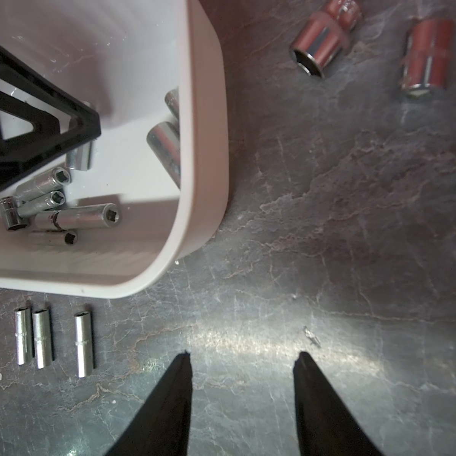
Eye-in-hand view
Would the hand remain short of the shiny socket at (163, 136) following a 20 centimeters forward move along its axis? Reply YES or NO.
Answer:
NO
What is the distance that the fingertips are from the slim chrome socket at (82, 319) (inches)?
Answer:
Approximately 6.6 inches
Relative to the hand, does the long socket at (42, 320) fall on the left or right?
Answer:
Left
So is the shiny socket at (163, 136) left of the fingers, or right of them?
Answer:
Left
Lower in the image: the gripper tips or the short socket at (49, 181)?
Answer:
The gripper tips
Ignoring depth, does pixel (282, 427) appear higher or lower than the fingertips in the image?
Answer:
Lower
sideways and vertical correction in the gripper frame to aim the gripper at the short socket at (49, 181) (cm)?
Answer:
Left: 15.0 centimeters, then up: 2.7 centimeters
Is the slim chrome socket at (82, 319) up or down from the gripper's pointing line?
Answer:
Down
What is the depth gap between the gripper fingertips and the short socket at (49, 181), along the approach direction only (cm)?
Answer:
Approximately 13.0 centimeters
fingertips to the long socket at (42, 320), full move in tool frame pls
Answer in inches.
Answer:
Left: 6.9 inches, then down: 3.3 inches, then forward: 4.0 inches
